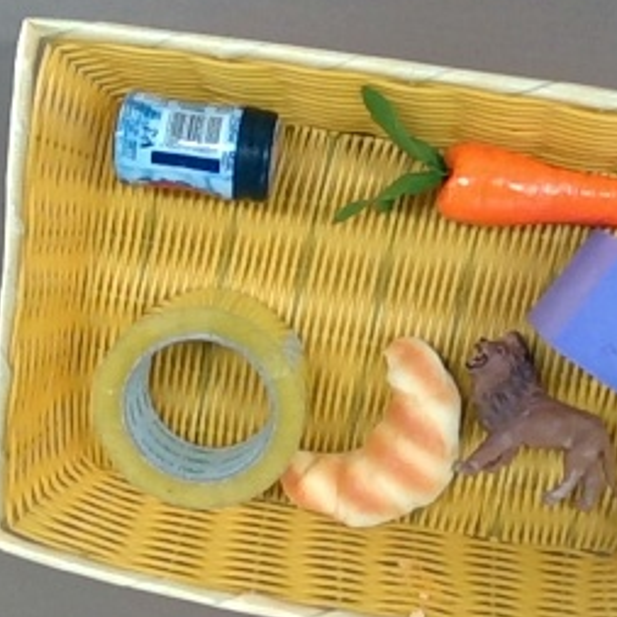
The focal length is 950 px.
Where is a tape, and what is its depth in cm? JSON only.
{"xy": [189, 474], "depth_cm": 50.6}
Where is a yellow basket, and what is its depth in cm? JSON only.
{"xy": [486, 571], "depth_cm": 52.8}
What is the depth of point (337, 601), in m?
0.501
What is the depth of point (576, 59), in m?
0.491
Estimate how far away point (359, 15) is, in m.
0.494
